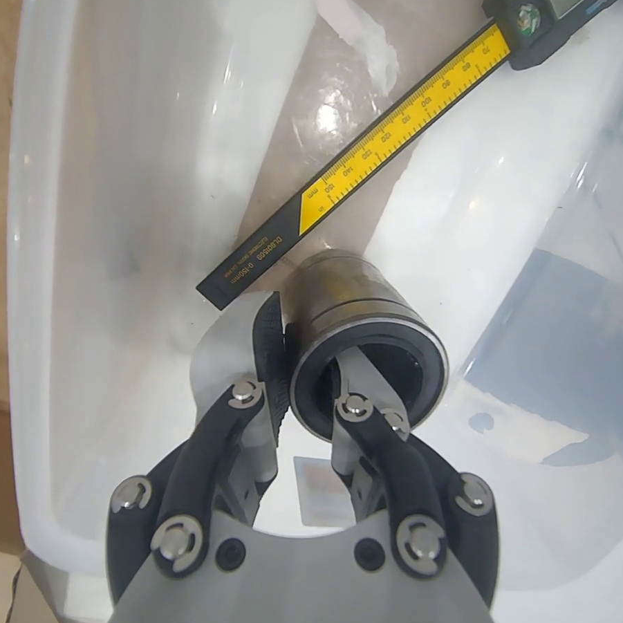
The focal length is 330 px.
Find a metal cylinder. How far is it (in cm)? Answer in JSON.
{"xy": [363, 313], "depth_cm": 10.8}
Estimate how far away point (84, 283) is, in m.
0.146
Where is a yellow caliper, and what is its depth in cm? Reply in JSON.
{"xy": [397, 126], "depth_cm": 12.9}
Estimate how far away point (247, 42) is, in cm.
11.9
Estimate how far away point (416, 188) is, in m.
0.148
